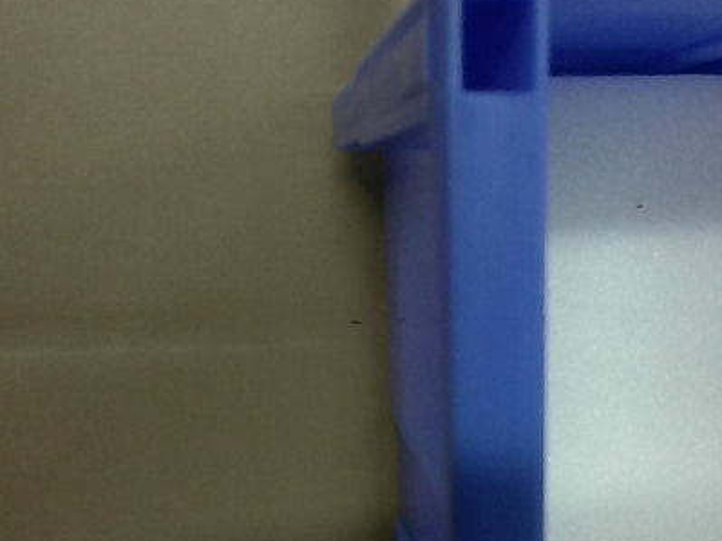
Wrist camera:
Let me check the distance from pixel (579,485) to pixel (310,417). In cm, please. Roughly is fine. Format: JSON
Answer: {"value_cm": 8}
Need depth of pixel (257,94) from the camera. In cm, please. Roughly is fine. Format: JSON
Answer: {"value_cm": 23}
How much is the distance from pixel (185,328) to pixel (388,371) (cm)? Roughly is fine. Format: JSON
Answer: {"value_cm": 6}
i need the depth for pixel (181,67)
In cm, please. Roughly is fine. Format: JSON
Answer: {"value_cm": 23}
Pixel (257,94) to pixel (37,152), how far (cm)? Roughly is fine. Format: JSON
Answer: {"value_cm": 6}
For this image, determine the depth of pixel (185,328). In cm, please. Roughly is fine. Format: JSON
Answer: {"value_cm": 23}
